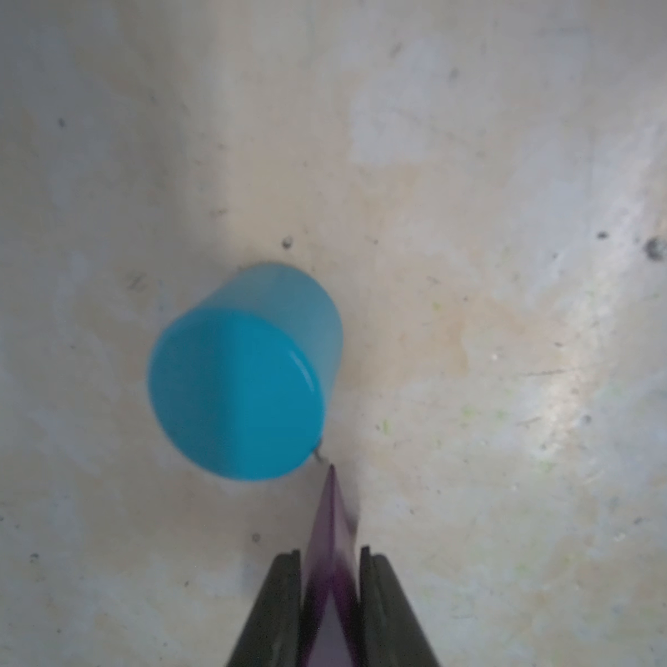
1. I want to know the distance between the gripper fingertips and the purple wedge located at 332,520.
Approx. 1.6 cm.
